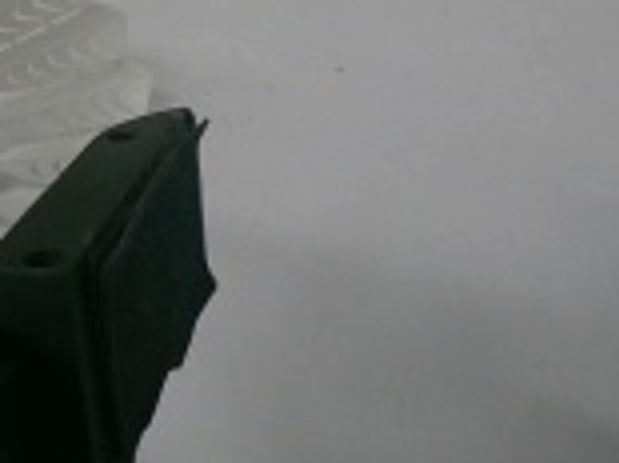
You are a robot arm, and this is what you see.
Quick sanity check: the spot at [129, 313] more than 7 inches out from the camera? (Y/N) N
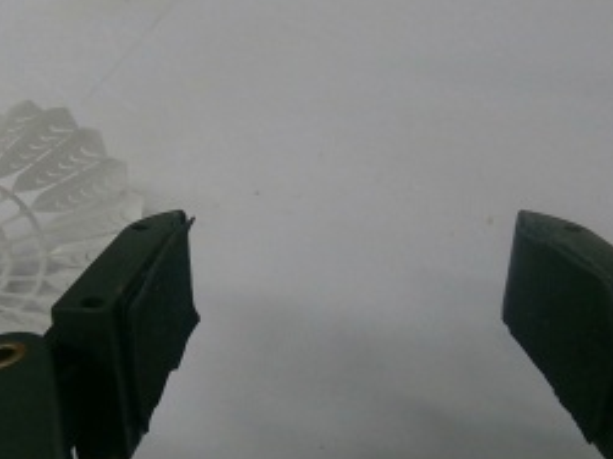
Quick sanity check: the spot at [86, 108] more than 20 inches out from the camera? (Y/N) N
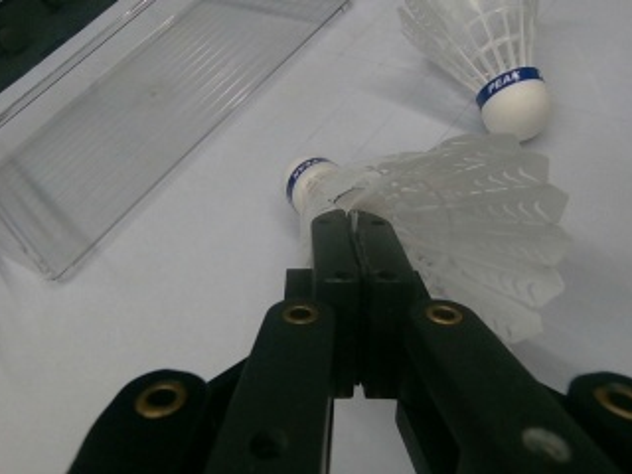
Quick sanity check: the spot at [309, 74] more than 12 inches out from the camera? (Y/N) N
